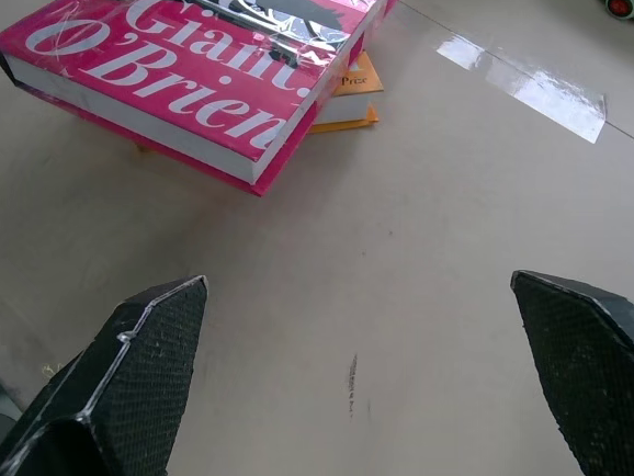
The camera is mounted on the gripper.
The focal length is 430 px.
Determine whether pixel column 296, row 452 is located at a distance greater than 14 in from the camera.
no
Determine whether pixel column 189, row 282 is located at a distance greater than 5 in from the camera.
no
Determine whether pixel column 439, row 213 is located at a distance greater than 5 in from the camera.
yes
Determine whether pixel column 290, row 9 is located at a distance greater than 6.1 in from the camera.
yes
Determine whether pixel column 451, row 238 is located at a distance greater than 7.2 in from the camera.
yes
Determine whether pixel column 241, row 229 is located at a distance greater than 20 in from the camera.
no
